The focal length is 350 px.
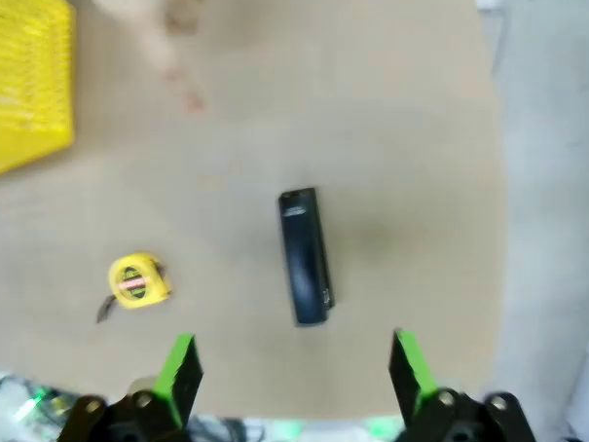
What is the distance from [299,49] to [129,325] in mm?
362

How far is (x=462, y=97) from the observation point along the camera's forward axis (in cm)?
29.0

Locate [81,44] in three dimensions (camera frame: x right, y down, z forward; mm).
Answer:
(-253, -213, 331)

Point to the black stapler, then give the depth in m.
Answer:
(305,256), 0.292 m

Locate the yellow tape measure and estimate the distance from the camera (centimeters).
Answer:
(135,283), 34.9 centimeters

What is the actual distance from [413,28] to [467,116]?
0.096 metres

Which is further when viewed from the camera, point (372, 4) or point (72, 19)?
point (72, 19)

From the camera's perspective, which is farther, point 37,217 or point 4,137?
point 37,217

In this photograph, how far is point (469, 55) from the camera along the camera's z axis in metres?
0.281

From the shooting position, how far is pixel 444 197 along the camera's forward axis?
1.015ft

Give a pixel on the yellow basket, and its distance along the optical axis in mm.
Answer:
(22, 76), 244 mm

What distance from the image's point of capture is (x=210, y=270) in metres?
0.355

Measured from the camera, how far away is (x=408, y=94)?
0.977 ft

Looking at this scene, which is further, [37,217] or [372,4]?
[37,217]

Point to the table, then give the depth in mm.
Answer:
(407, 134), 305 mm

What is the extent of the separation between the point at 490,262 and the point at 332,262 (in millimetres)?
160

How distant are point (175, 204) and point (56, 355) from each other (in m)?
0.334

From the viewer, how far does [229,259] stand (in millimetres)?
350

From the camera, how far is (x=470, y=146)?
0.975 ft

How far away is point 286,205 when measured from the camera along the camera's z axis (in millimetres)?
295

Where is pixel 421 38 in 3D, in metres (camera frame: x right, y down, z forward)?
(0.118, -0.170, 0.286)
